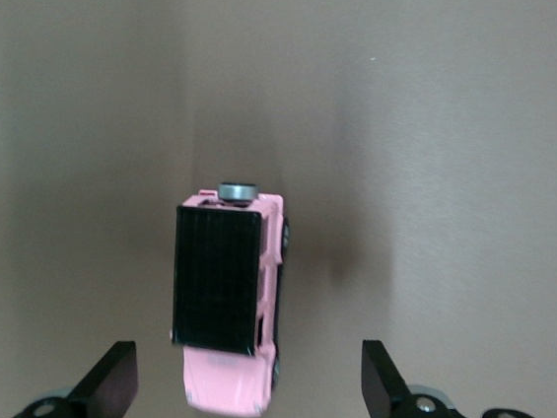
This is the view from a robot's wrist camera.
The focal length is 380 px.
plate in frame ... 0
the jeep toy observed depth ... 18 cm
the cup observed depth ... Not in the image
